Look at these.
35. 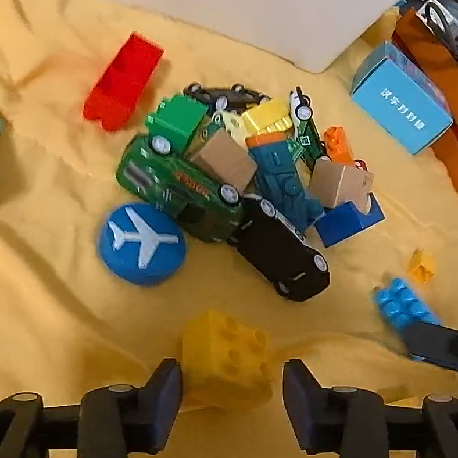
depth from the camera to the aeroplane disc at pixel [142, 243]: 7.0 inches
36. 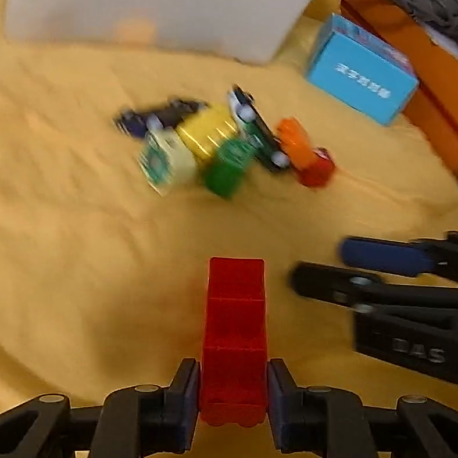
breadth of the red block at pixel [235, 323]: 0.8 inches
